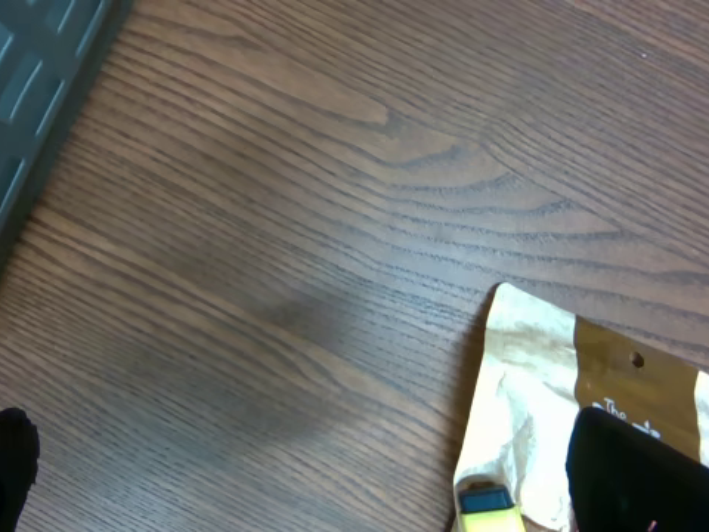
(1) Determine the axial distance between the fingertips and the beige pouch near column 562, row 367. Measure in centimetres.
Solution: ~11.2 cm.
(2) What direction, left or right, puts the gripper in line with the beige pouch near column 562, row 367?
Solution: Right.
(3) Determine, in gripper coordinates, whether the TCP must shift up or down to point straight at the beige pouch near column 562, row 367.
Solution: Down.
